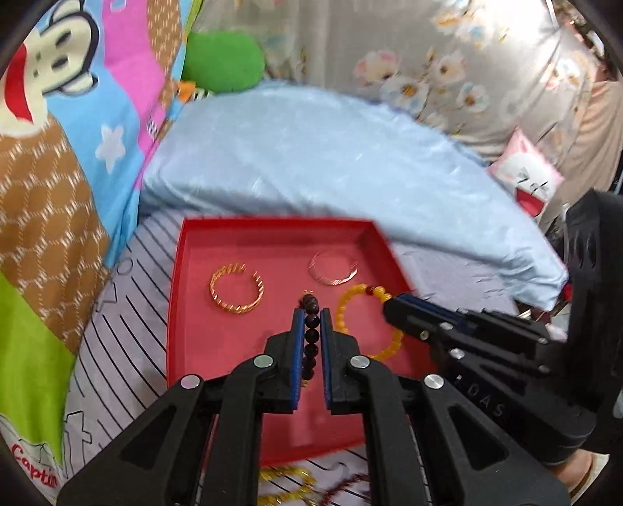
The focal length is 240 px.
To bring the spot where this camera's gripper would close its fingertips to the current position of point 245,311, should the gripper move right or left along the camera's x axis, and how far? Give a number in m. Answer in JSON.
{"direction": "left", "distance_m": 0.067}

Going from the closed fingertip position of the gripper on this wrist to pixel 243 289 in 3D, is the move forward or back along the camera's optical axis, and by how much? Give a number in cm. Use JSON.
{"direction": "forward", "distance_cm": 12.1}

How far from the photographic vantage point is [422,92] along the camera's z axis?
0.80 meters

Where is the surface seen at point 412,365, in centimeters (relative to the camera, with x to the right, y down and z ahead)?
(11.2, 12.4, 22.7)

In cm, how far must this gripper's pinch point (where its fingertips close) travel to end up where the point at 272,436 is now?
12.9

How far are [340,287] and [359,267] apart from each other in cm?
4.7

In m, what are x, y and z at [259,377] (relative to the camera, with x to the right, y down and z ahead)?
(-0.017, 0.042, 0.071)

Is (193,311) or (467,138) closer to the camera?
(193,311)

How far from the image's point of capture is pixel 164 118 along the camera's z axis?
338mm

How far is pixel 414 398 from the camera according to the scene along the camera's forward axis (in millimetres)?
64

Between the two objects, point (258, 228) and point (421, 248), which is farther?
point (421, 248)

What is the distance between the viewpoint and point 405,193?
425 mm

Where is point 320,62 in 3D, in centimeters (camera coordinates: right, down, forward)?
(3.7, -77.0, 74.0)

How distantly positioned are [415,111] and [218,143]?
3.115 feet

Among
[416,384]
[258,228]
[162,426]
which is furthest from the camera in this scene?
[258,228]

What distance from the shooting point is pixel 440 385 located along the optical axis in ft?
0.20

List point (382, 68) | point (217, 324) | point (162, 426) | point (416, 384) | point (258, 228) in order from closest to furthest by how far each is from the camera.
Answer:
point (162, 426) < point (416, 384) < point (217, 324) < point (258, 228) < point (382, 68)

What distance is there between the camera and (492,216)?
51.8 cm

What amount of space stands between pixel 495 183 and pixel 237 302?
112.3 cm

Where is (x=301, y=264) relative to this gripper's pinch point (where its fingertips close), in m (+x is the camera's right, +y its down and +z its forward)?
(-0.012, -0.021, 0.164)

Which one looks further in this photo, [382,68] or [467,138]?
[467,138]

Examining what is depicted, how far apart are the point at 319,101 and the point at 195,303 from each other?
0.82 m

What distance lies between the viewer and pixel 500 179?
80.7cm

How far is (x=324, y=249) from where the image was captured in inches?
12.51

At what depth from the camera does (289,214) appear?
0.33 meters

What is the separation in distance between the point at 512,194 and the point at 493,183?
0.14 metres

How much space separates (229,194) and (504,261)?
57.1 centimetres
